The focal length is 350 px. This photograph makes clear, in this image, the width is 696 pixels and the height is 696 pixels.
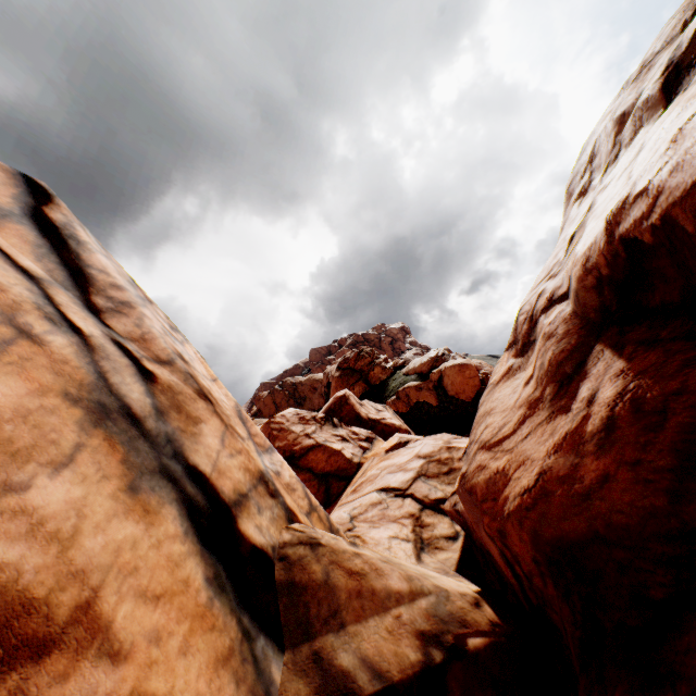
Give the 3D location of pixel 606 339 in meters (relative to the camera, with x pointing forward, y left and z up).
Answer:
(5.81, -4.31, 0.14)

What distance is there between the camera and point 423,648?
15.9ft

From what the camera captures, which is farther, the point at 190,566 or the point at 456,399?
the point at 456,399

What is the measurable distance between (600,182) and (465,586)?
11303 millimetres

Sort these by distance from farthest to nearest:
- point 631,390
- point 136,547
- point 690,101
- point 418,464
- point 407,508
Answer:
point 418,464, point 407,508, point 690,101, point 631,390, point 136,547

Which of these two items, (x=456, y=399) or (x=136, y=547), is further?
(x=456, y=399)

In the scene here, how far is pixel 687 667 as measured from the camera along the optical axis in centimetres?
351

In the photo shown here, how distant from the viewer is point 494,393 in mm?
9609

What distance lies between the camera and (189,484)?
524 cm

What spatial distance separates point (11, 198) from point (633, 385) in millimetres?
10445

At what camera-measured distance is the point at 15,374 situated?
3840 mm

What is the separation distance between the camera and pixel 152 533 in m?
4.19

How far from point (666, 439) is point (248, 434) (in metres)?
7.78

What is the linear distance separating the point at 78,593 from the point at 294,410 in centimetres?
2034

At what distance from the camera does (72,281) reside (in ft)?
20.0

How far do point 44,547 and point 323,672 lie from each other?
377 centimetres

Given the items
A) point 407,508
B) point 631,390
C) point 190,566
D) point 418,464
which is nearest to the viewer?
point 190,566

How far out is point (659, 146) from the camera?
17.1 ft

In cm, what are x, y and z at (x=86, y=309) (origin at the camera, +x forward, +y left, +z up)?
(592, 445, 66)

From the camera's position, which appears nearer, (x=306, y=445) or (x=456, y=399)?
(x=306, y=445)

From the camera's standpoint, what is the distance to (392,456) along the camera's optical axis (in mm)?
15680

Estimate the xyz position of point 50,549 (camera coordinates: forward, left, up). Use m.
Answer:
(3.16, 2.70, -1.83)

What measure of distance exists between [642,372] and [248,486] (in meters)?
6.65
